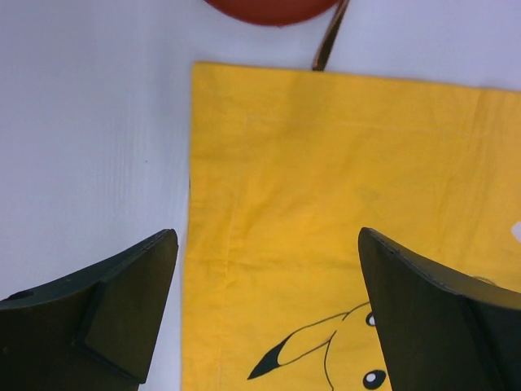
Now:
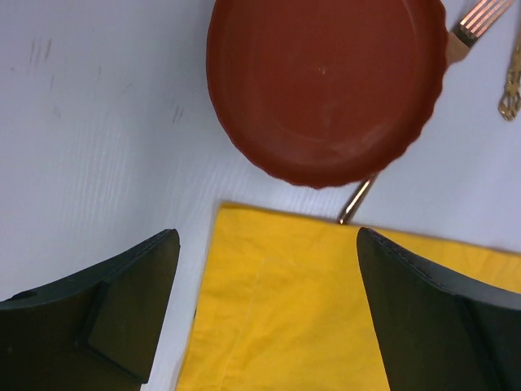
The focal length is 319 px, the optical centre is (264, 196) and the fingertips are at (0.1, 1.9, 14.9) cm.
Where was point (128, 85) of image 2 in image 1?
out of view
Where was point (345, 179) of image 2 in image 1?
[312, 13]
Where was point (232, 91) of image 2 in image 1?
out of view
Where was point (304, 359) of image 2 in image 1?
[306, 226]
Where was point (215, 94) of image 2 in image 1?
out of view
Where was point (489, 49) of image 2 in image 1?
out of view
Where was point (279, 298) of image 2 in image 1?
[268, 158]
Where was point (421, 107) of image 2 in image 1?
out of view
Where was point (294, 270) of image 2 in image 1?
[277, 125]
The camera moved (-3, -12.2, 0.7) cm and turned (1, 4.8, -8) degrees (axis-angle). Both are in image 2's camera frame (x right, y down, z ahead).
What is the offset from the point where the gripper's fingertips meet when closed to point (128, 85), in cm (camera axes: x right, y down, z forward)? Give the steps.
Same point in image 1: out of view, so can't triangulate
Depth ≈ 21.9 cm
Right of the camera ≈ -9.5 cm
Down from the camera ≈ -7.7 cm
From the fingertips = (right, down, depth) - fingertips = (-9.5, -7.7, 21.9) - (0.1, 1.9, 14.9) = (-9.6, -9.6, 7.0) cm
Between the fingers? no
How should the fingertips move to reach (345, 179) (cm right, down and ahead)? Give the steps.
Same point in image 1: (312, 13)
Lens distortion: small
With the camera's turn undone = (312, 13) rotated by (-1, -4.8, 8) degrees = (309, 29)
Shift in y = 29 - 179 = -150 px
Pixels from centre = 29 - 196 = -167 px
Depth = (focal length × move down - pixels from centre × move ahead) / shift = (319 × (-12.2) - (-167) × 0.7) / (-150) = (-3891.8 - (-116.9)) / (-150) = -3774.9 / (-150) = 25.2 cm
Right of the camera = (x - centre x) × depth / focal length = (345 - 264) × 25.2 / 319 = 6.4 cm
Down from the camera = (y - centre y) × depth / focal length = (179 - 196) × 25.2 / 319 = -1.3 cm
From the fingertips = (right, down, depth) - fingertips = (6.4, -1.3, 25.2) - (0.1, 1.9, 14.9) = (6.3, -3.2, 10.3) cm
Between the fingers? no
